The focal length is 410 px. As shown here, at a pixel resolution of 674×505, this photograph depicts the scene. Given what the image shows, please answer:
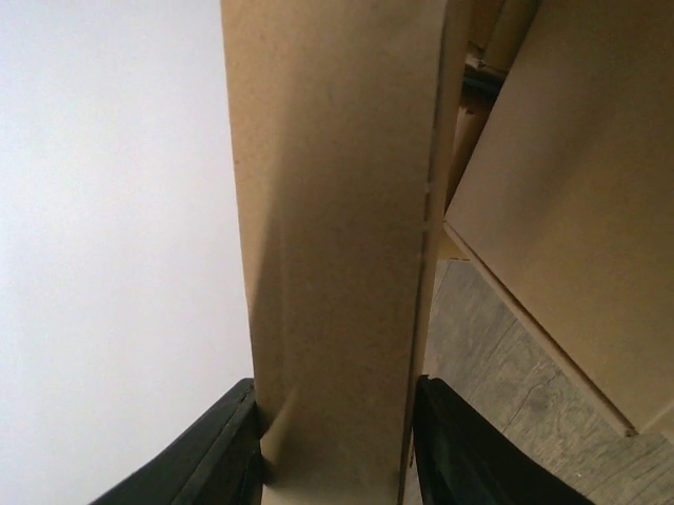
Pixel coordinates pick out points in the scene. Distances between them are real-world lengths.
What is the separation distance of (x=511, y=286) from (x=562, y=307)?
2.8 cm

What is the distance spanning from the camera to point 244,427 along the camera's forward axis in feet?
0.247

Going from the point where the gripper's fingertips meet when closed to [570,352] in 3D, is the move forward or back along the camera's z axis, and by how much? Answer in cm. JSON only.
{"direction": "forward", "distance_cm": 6.0}

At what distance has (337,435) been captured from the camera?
2.92 inches

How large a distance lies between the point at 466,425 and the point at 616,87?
136mm

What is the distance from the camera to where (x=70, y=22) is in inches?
13.54

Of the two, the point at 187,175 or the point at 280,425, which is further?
the point at 187,175

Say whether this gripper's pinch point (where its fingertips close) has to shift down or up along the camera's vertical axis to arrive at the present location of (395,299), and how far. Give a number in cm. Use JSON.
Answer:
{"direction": "up", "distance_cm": 2.7}

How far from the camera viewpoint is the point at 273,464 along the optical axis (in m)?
0.082

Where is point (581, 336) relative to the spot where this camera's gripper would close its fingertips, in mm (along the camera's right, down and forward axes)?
(90, -3, 55)

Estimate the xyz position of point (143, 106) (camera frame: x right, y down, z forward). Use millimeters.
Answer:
(-187, -142, 398)

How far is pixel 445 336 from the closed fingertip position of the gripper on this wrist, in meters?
0.304

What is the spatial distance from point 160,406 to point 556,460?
1.872 ft

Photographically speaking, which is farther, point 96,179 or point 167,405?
point 167,405

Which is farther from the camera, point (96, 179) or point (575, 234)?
point (96, 179)

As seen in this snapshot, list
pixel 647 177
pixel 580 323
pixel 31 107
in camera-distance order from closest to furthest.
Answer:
pixel 647 177
pixel 580 323
pixel 31 107

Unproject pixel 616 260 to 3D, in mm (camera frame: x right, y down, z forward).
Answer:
(96, 3, 138)

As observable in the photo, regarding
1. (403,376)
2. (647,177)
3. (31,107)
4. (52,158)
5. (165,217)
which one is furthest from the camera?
(165,217)

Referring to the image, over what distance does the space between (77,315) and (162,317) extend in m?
0.098

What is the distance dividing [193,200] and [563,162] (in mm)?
399

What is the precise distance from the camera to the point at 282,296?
2.61 inches

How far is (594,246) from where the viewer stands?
5.75 inches

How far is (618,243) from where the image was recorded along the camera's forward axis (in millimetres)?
138

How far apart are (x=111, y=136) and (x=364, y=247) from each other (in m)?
0.425

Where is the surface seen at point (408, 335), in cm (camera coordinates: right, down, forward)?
(1.1, 1.3, 6.4)

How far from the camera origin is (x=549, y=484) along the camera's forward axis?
53 mm

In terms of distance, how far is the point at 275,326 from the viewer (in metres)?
0.068
